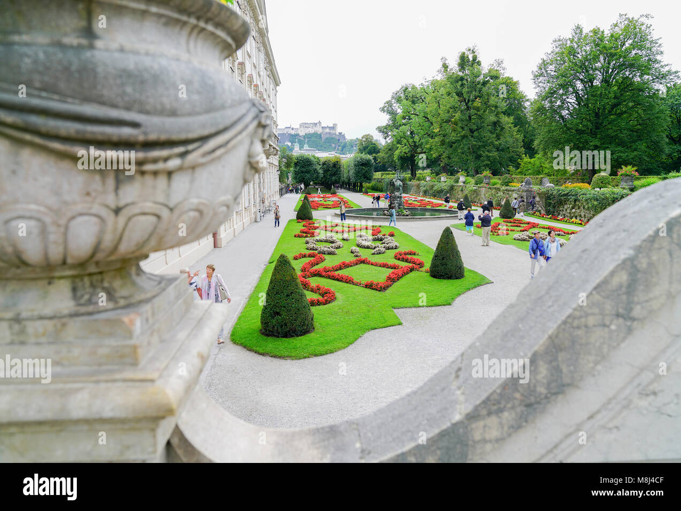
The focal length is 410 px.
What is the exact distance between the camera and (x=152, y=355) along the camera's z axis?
143 cm

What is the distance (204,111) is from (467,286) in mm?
12098

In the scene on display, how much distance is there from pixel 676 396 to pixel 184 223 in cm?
184

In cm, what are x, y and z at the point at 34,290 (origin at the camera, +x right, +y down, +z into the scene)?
(-100, 11, 136)

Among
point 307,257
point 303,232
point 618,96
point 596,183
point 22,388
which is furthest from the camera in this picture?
point 618,96

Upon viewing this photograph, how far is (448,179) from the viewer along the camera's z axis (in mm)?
52412

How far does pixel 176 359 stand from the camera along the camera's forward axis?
1474 mm

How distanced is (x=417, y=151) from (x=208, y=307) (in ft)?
211

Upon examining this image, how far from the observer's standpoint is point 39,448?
1.37 metres

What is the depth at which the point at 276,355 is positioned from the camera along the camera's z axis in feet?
25.9

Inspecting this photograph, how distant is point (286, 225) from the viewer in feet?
91.4

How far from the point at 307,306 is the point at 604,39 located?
40612mm

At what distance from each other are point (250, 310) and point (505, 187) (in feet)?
102

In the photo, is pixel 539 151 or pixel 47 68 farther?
pixel 539 151

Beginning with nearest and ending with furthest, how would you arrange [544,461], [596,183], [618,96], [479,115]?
[544,461] → [596,183] → [618,96] → [479,115]

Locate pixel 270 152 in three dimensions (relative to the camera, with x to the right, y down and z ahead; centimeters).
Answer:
(-505, -738, 2988)

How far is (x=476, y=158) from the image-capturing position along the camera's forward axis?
4699 centimetres

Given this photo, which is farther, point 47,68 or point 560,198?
point 560,198

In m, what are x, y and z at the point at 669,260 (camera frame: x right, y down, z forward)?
(1.17, 0.02, 1.47)

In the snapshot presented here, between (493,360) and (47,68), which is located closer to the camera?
(47,68)

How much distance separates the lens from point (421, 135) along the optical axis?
193 ft

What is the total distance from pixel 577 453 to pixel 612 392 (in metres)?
0.26

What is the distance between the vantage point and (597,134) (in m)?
36.6
